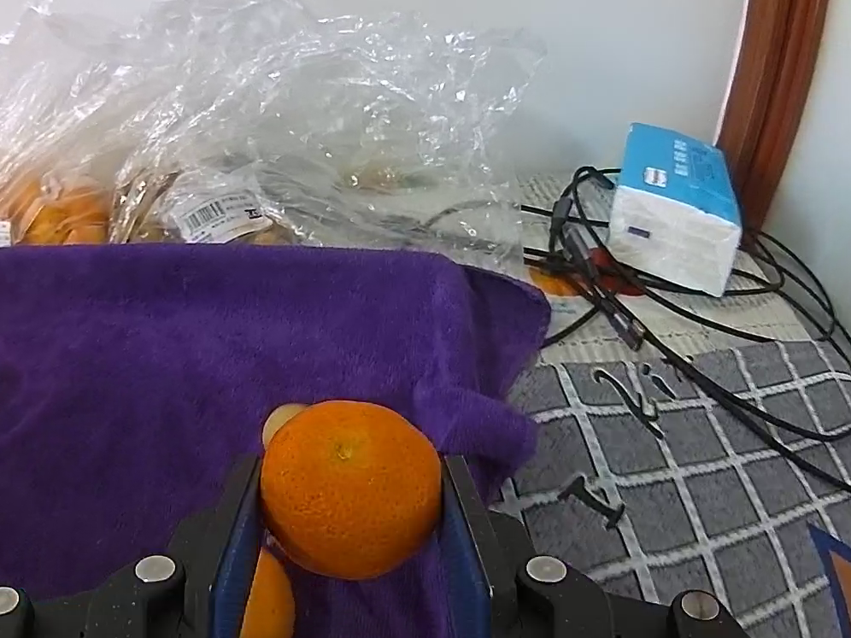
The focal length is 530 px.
1. Do you know how wide the yellow-brown round fruit at (x=347, y=477) is? A rough figure will do.
~37 mm
2. Please determine how far apart the purple towel at (x=143, y=365) and the yellow-brown round fruit at (x=347, y=477) are. A rough figure will do.
~185 mm
3. Compare the depth of the yellow-brown round fruit at (x=347, y=477) and the purple towel at (x=143, y=365); which is closer to the camera?
the yellow-brown round fruit
